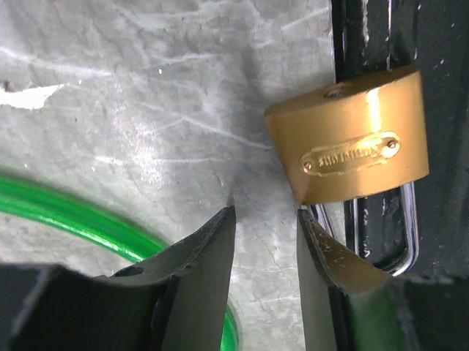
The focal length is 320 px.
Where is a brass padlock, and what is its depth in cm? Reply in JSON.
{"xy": [348, 128], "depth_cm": 11.3}
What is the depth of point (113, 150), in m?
0.130
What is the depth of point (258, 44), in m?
0.113
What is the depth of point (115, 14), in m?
0.104
